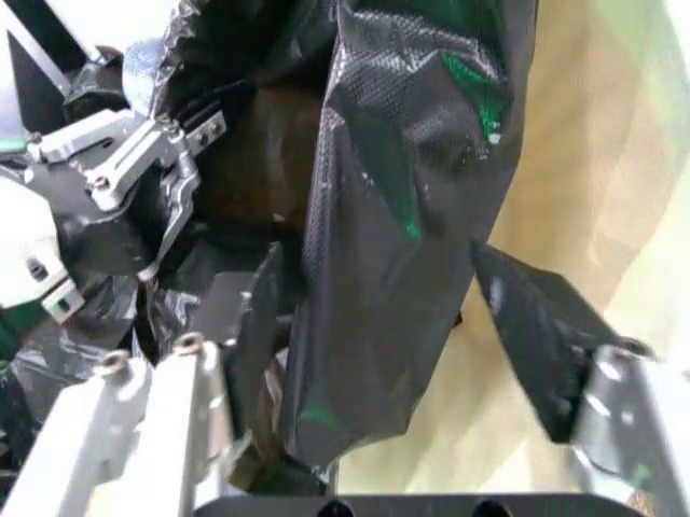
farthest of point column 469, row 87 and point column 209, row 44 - Point column 209, row 44
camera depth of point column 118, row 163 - 6.3 in
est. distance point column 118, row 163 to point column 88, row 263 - 1.5 in
